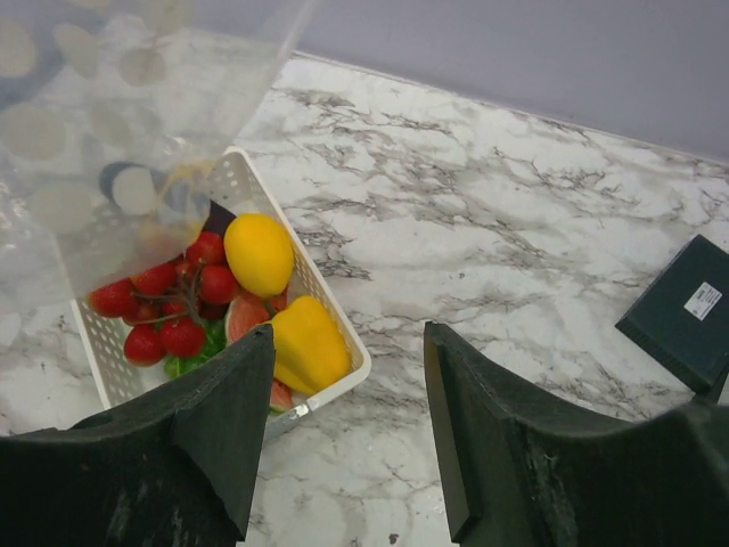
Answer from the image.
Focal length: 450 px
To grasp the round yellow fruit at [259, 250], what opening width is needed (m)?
About 0.062 m.
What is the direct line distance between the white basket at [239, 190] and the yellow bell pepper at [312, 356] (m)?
It comes to 0.241 m.
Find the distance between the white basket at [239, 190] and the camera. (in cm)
Approximately 53.1 cm.
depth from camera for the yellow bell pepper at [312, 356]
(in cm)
The depth is 39.8 cm.
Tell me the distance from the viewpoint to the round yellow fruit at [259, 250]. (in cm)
Close to 41.6 cm.
